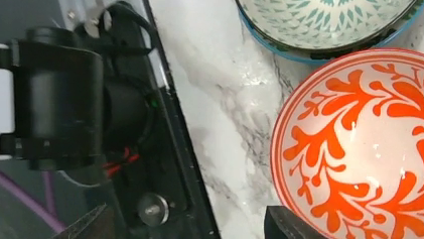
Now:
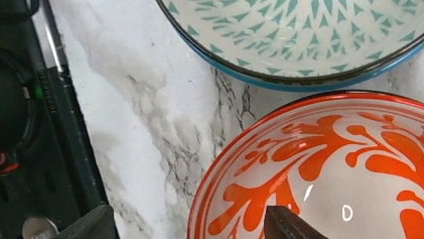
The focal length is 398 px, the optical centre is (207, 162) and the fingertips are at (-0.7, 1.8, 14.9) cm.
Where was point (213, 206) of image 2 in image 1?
[285, 140]
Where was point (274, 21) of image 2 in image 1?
[316, 29]
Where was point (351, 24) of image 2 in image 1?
[365, 24]
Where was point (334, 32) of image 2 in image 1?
[355, 30]
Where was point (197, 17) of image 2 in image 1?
[269, 25]
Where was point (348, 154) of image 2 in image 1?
[374, 106]
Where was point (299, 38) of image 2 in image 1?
[333, 36]
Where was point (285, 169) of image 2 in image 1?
[332, 122]
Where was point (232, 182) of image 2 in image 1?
[296, 124]
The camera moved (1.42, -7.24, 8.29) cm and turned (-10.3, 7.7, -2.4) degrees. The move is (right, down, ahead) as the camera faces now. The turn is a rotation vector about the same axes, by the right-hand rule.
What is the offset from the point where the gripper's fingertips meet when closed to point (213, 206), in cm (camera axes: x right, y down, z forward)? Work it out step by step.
In image 1: (285, 140)
Lens distortion: small
With the camera's turn undone = (285, 140) rotated by (10.3, -7.7, 2.4) degrees = (234, 70)
Disparity in y = 70 - 206 = -136 px
Pixels from centre = 70 - 162 = -92 px
Depth = (focal length * move down - pixels from centre * move ahead) / disparity = (398 * (-7.24) - (-92) * 8.29) / (-136) = (-2881.52 - (-762.68)) / (-136) = -2118.84 / (-136) = 15.6 cm
Right of the camera = (x - centre x) * depth / focal length = (213 - 207) * 15.6 / 398 = 0.2 cm
Down from the camera = (y - centre y) * depth / focal length = (206 - 162) * 15.6 / 398 = 1.7 cm
Offset = (right, down, depth) - fingertips = (0.2, 1.7, 15.6) - (-0.7, 1.8, 14.9) = (0.9, -0.1, 0.7) cm
Would closing now pinch that exact spot? yes
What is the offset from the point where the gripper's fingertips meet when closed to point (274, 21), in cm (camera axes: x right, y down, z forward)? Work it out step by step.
In image 1: (316, 29)
Lens distortion: small
With the camera's turn undone = (316, 29) rotated by (10.3, -7.7, 2.4) degrees = (274, -47)
Disparity in y = -47 - 21 = -68 px
Pixels from centre = -47 - 162 = -209 px
Depth = (focal length * move down - pixels from centre * move ahead) / disparity = (398 * (-7.24) - (-209) * 8.29) / (-68) = (-2881.52 - (-1732.61)) / (-68) = -1148.91 / (-68) = 16.9 cm
Right of the camera = (x - centre x) * depth / focal length = (274 - 207) * 16.9 / 398 = 2.8 cm
Down from the camera = (y - centre y) * depth / focal length = (21 - 162) * 16.9 / 398 = -6.0 cm
Offset = (right, down, depth) - fingertips = (2.8, -6.0, 16.9) - (-0.7, 1.8, 14.9) = (3.5, -7.8, 2.0) cm
Would closing now pinch that exact spot? no
